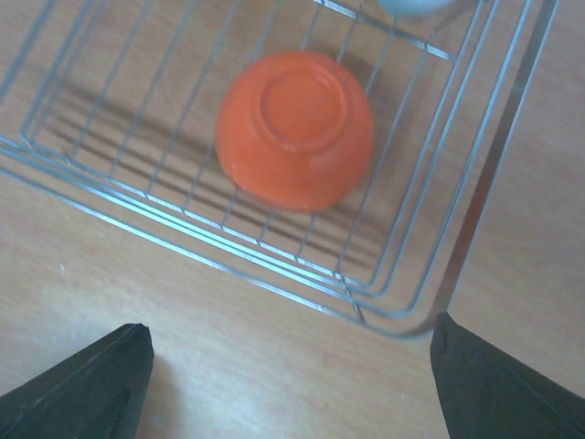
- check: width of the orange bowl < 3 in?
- No.
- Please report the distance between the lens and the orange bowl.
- 8.4 in.
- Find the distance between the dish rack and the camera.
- 11.4 in.
